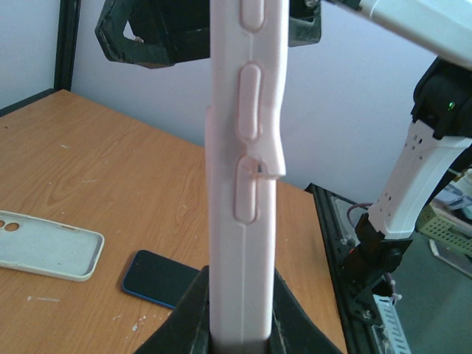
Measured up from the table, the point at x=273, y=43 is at 363 mm.
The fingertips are 293 mm off the table.
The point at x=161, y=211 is 0 mm above the table.
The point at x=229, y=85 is 353 mm above the table.
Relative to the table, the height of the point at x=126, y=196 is 0 mm.
